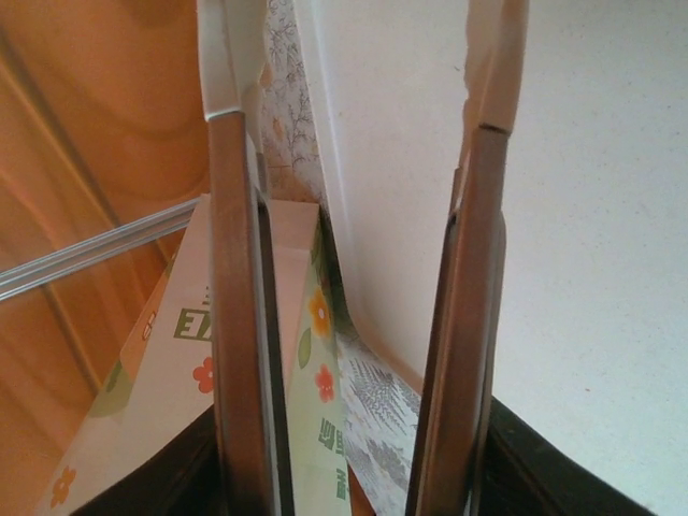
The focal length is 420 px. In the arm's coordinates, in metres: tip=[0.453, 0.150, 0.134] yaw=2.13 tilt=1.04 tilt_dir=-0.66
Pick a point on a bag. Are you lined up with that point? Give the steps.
Bag: at (162, 376)
Going straight down, the gripper lands at: (647, 222)
Error right in the picture ≈ -0.164 m
Error up in the picture ≈ -0.172 m
Picture right, in the arm's axes = (cos(yaw), sin(yaw)) = (cos(2.13), sin(2.13)) = (-0.531, 0.848)
Picture up, in the arm's axes = (-sin(yaw), cos(yaw)) = (-0.848, -0.531)
Move = error right × picture right + error up × picture up = -0.164 × (-0.531, 0.848) + (-0.172) × (-0.848, -0.531) = (0.233, -0.048) m
Goal = tip + move = (0.453, 0.150) + (0.233, -0.048) = (0.686, 0.102) m
Length of the move = √(0.233² + (-0.048)²) = 0.238 m
Lined up (within 0.02 m)? 0.238 ≥ 0.02, so no
